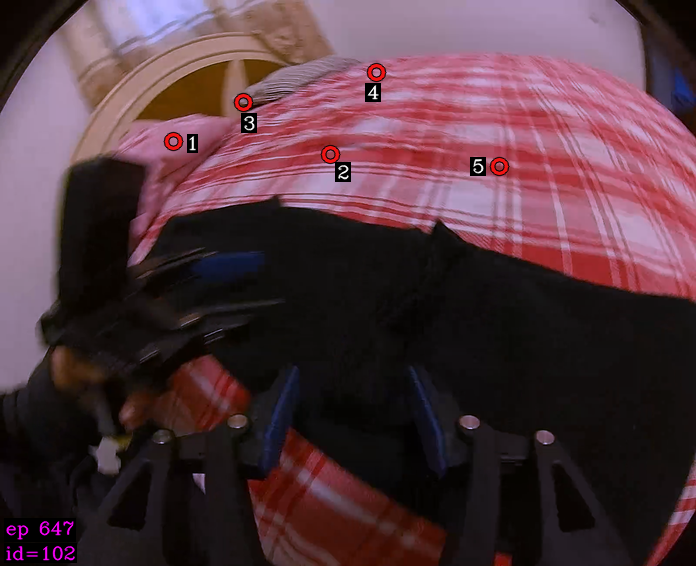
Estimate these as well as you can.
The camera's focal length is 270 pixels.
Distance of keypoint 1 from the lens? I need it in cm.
40.3

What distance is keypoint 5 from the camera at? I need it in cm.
21.0

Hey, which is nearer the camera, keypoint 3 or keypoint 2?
keypoint 2

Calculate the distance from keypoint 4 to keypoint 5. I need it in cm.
76.7

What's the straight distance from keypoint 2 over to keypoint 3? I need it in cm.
97.0

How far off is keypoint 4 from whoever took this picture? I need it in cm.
64.8

